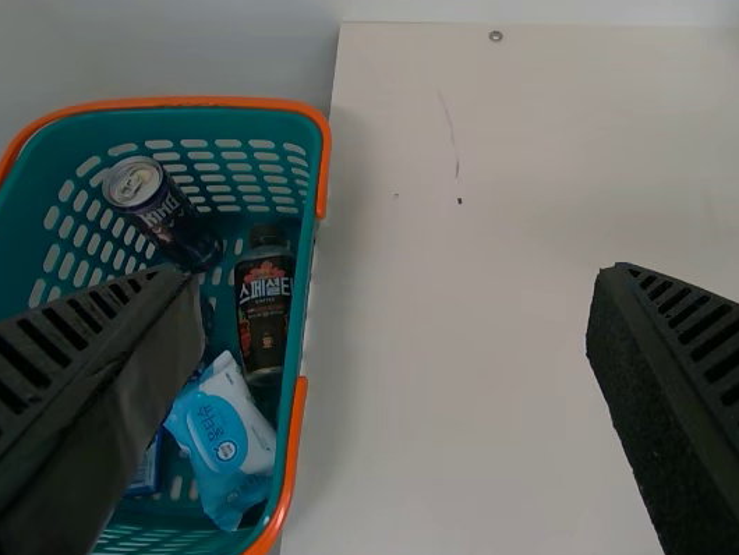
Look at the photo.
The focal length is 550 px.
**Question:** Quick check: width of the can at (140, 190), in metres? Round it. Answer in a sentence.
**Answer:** Measured across, the can at (140, 190) comes to 0.05 m.

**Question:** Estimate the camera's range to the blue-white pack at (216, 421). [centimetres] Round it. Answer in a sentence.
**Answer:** The blue-white pack at (216, 421) appears at a camera distance of 49 cm.

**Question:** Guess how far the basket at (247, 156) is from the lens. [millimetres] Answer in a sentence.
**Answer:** Measured from the camera, the basket at (247, 156) is 545 mm away.

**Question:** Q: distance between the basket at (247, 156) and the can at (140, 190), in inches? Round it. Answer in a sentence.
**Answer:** The 3D distance between the basket at (247, 156) and the can at (140, 190) comes to 4 in.

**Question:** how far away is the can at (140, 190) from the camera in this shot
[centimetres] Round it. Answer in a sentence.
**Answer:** The camera is separated from the can at (140, 190) by 49 cm.

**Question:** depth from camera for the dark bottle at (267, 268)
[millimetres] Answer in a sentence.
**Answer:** Measured from the camera, the dark bottle at (267, 268) is 542 mm away.

